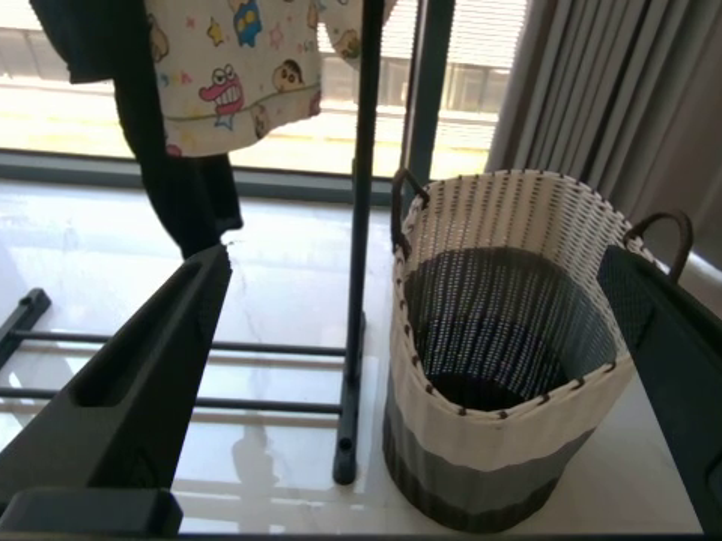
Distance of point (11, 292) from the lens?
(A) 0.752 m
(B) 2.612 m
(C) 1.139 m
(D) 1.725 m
(C) 1.139 m

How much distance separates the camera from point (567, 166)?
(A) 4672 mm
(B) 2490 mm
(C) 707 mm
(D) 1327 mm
(D) 1327 mm

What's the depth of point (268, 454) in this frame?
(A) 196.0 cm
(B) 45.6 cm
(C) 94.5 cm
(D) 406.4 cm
(C) 94.5 cm

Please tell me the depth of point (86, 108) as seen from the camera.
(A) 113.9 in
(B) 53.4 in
(B) 53.4 in

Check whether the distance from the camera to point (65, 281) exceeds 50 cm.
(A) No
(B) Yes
(B) Yes

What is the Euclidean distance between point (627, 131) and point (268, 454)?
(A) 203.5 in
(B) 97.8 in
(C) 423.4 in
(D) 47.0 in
(D) 47.0 in

